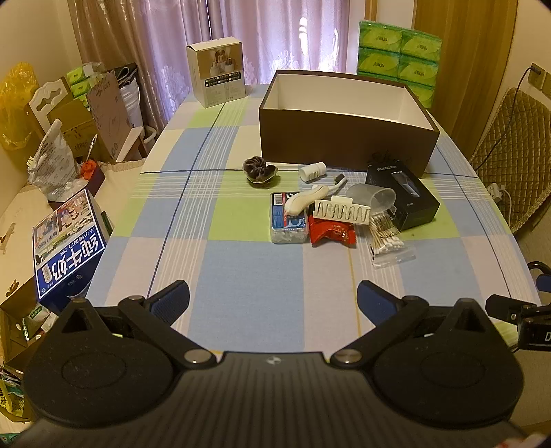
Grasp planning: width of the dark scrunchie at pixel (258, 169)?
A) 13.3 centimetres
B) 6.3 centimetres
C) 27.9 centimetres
B) 6.3 centimetres
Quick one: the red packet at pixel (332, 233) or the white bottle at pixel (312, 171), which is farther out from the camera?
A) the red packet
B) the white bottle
B) the white bottle
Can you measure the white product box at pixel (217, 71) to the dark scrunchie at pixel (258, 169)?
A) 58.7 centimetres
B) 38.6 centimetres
B) 38.6 centimetres
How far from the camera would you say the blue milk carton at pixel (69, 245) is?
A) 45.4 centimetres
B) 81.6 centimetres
A) 45.4 centimetres
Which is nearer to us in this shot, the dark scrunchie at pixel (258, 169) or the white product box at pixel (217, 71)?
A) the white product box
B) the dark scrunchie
B) the dark scrunchie
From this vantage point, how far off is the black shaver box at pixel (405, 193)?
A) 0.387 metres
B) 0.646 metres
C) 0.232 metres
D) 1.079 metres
A) 0.387 metres
